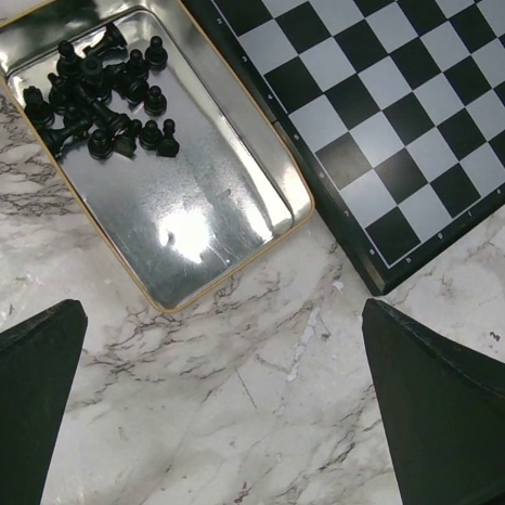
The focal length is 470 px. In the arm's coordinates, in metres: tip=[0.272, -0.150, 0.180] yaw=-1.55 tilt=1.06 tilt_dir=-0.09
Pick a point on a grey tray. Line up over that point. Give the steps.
Grey tray: at (191, 211)
Going straight down, the gripper lands at: (182, 323)
Offset right in the image ≈ 0.005 m
Offset up in the image ≈ 0.075 m
Image right, in the arm's axes = (cos(yaw), sin(yaw)) = (cos(-1.55), sin(-1.55)) = (0.021, -1.000)
Image up, in the arm's axes = (-sin(yaw), cos(yaw)) = (1.000, 0.021)
Move = offset right × image right + offset up × image up = 0.005 × (0.021, -1.000) + 0.075 × (1.000, 0.021) = (0.075, -0.003) m
Target = tip + move = (0.272, -0.150) + (0.075, -0.003) = (0.347, -0.153) m
Length of the move = √(0.075² + (-0.003)²) = 0.075 m
Lined up before the move (within 0.02 m)? 0.075 ≥ 0.02, so no
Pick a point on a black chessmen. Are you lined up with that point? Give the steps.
Black chessmen: at (155, 54)
Going straight down, the gripper lands at: (182, 323)
Offset right in the image ≈ -0.023 m
Offset up in the image ≈ 0.180 m
Image right, in the arm's axes = (cos(yaw), sin(yaw)) = (cos(-1.55), sin(-1.55)) = (0.021, -1.000)
Image up, in the arm's axes = (-sin(yaw), cos(yaw)) = (1.000, 0.021)
Move = offset right × image right + offset up × image up = -0.023 × (0.021, -1.000) + 0.180 × (1.000, 0.021) = (0.180, 0.027) m
Target = tip + move = (0.272, -0.150) + (0.180, 0.027) = (0.452, -0.123) m
Length of the move = √(0.180² + 0.027²) = 0.182 m
Lined up (within 0.02 m)? 0.182 ≥ 0.02, so no
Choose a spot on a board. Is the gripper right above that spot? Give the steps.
Board: at (430, 88)
Going straight down, the gripper lands at: (182, 323)
Offset right in the image ≈ 0.182 m
Offset up in the image ≈ 0.174 m
Image right, in the arm's axes = (cos(yaw), sin(yaw)) = (cos(-1.55), sin(-1.55)) = (0.021, -1.000)
Image up, in the arm's axes = (-sin(yaw), cos(yaw)) = (1.000, 0.021)
Move = offset right × image right + offset up × image up = 0.182 × (0.021, -1.000) + 0.174 × (1.000, 0.021) = (0.178, -0.178) m
Target = tip + move = (0.272, -0.150) + (0.178, -0.178) = (0.450, -0.328) m
Length of the move = √(0.178² + (-0.178)²) = 0.252 m
Lined up (within 0.02 m)? 0.252 ≥ 0.02, so no
